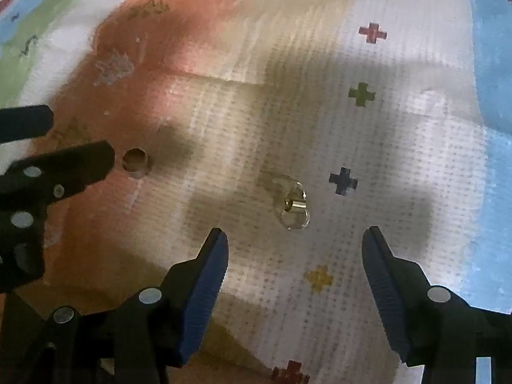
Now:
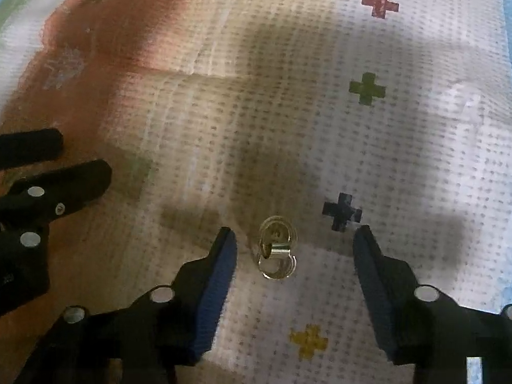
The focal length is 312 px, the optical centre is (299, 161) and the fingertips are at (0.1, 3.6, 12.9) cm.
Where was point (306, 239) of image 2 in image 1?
[317, 200]
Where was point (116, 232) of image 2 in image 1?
[164, 197]
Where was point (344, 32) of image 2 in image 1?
[346, 53]
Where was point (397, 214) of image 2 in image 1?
[384, 183]
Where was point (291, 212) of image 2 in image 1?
[306, 181]
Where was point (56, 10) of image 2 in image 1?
[104, 20]
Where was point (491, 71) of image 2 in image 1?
[458, 82]
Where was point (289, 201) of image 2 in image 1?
[304, 173]
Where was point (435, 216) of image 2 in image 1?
[412, 185]
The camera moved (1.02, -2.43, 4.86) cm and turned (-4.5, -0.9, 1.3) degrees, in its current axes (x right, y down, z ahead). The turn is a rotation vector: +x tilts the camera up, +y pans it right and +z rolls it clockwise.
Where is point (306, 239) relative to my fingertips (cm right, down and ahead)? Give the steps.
Match in image 1: (317, 200)
Lens distortion: small
Without the rotation = (317, 200) rotated by (4.5, 0.9, -1.3) degrees = (322, 175)
Disparity in y = 175 - 239 = -64 px
Pixels from centre = 175 - 161 = 14 px
Depth = (focal length · move down - pixels from centre · move ahead) / disparity = (312 · (-2.43) - 14 · 4.86) / (-64) = (-758.16 - 68.04) / (-64) = -826.2 / (-64) = 12.9 cm
Right of the camera = (x - centre x) · depth / focal length = (306 - 299) · 12.9 / 312 = 0.3 cm
Down from the camera = (y - centre y) · depth / focal length = (239 - 161) · 12.9 / 312 = 3.2 cm
From the fingertips = (right, down, depth) - fingertips = (0.3, 3.2, 12.9) - (0.1, 3.6, 12.9) = (0.2, -0.4, 0.0) cm
If I closed now, would that point be between the fingertips? yes
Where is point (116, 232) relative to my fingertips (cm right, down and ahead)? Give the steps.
Match in image 1: (164, 197)
Lens distortion: too large to triangulate
Depth by eye ≈ 12.7 cm
Right of the camera ≈ -8.7 cm
Down from the camera ≈ 3.4 cm
From the fingertips = (right, down, depth) - fingertips = (-8.7, 3.4, 12.7) - (0.1, 3.6, 12.9) = (-8.8, -0.2, -0.2) cm
If I closed now, would that point be between the fingertips? no
